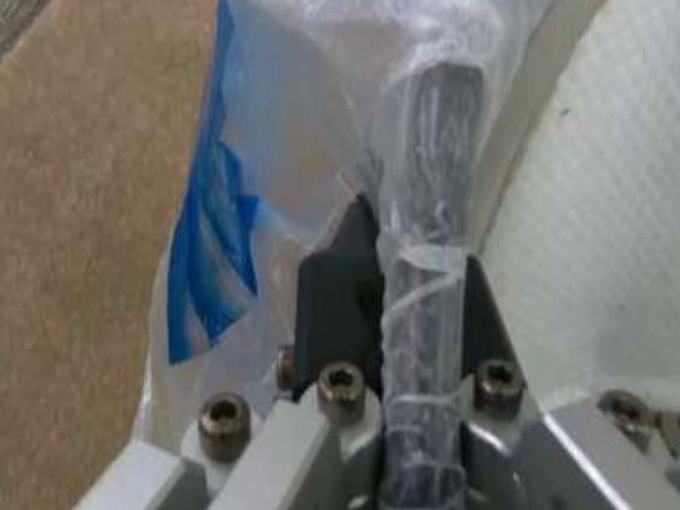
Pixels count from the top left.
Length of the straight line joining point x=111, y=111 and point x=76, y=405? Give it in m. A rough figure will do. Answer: 0.18 m.
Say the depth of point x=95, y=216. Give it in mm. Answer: 418 mm.
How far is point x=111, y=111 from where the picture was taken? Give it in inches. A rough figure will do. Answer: 18 in.
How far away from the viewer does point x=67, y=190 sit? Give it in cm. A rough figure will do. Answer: 42 cm.
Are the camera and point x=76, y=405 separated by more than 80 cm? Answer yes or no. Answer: No.
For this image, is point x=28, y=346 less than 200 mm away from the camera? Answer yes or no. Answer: No.
